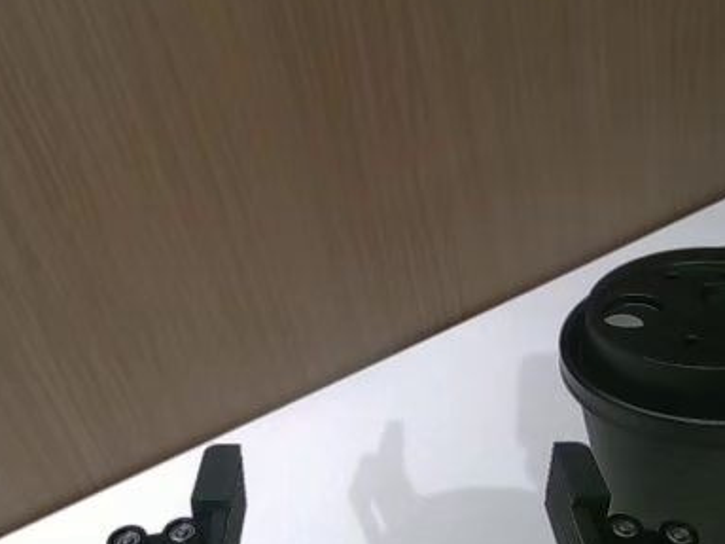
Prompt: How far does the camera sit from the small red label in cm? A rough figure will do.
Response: Not in view

